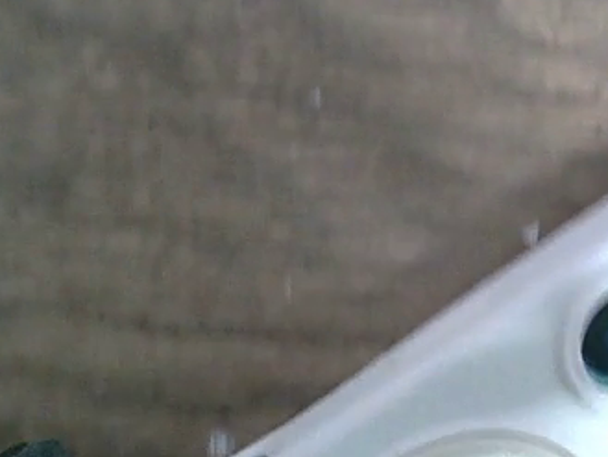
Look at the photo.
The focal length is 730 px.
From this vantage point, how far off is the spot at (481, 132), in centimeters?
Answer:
11.5 cm.
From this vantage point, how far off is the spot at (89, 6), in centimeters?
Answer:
10.0 cm.
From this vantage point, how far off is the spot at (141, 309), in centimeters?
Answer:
10.5 cm.
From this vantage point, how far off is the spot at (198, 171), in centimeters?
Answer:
10.5 cm.
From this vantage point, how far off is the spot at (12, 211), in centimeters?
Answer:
10.0 cm.
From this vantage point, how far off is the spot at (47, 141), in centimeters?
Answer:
10.0 cm.
